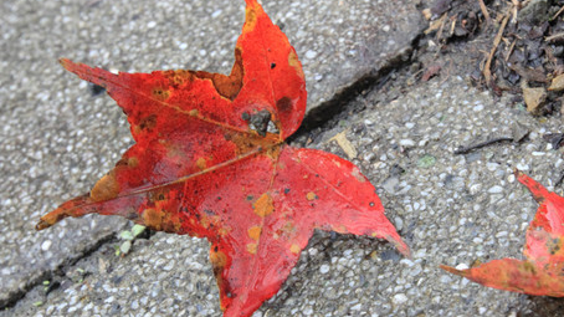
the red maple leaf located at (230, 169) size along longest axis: 9.3 cm
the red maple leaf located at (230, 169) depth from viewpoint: 25.1 cm
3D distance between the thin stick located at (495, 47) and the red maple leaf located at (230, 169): 8.0 cm
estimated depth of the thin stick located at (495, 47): 28.0 cm
